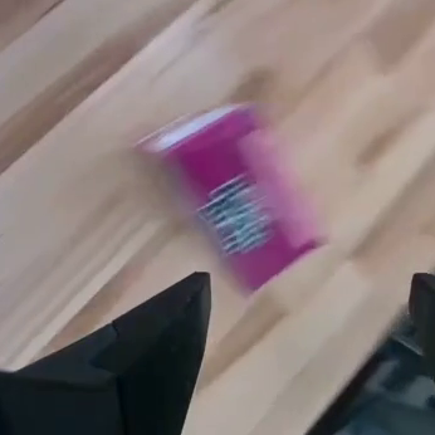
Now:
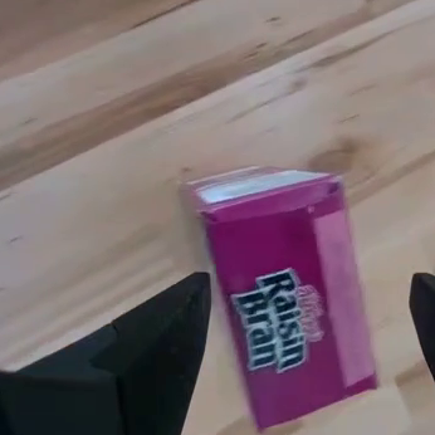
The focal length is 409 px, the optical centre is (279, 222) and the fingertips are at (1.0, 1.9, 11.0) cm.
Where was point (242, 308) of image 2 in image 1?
[206, 216]
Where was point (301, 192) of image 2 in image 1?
[234, 120]
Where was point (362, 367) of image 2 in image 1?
[303, 233]
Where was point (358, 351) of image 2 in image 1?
[298, 223]
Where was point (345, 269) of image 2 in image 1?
[277, 171]
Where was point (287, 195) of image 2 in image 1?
[226, 123]
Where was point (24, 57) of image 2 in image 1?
out of view
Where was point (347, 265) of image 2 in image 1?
[279, 168]
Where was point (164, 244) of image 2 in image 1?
[131, 202]
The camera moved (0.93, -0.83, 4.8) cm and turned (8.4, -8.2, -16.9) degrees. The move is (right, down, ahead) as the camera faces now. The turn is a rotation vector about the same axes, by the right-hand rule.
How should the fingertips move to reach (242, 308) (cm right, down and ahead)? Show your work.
Match in image 1: (206, 216)
Lens distortion: small
Without the rotation = (206, 216) rotated by (-8.4, 8.2, 16.9) degrees = (260, 263)
Disparity in y = 263 − 308 = -45 px
Pixels from centre = 263 − 222 = 41 px
Depth = (focal length × move down − pixels from centre × move ahead) / disparity = (409 × (-0.83) − 41 × 4.8) / (-45) = (-339.47 − 196.8) / (-45) = -536.27 / (-45) = 11.9 cm
Right of the camera = (x − centre x) × depth / focal length = (242 − 279) × 11.9 / 409 = -1.1 cm
Down from the camera = (y − centre y) × depth / focal length = (308 − 222) × 11.9 / 409 = 2.5 cm
Offset = (right, down, depth) − fingertips = (-1.1, 2.5, 11.9) − (1.0, 1.9, 11.0) = (-2.1, 0.6, 0.9) cm
Is that point where the fingertips would close? maybe
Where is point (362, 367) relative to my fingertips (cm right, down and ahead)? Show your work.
Match in image 1: (303, 233)
Lens distortion: small
Without the rotation = (303, 233) rotated by (-8.4, 8.2, 16.9) degrees = (349, 309)
Disparity in y = 309 − 367 = -58 px
Pixels from centre = 309 − 222 = 87 px
Depth = (focal length × move down − pixels from centre × move ahead) / disparity = (409 × (-0.83) − 87 × 4.8) / (-58) = (-339.47 − 417.6) / (-58) = -757.07 / (-58) = 13.1 cm
Right of the camera = (x − centre x) × depth / focal length = (362 − 279) × 13.1 / 409 = 2.7 cm
Down from the camera = (y − centre y) × depth / focal length = (367 − 222) × 13.1 / 409 = 4.6 cm
Offset = (right, down, depth) − fingertips = (2.7, 4.6, 13.1) − (1.0, 1.9, 11.0) = (1.7, 2.7, 2.1) cm
Is that point where the fingertips would close? no
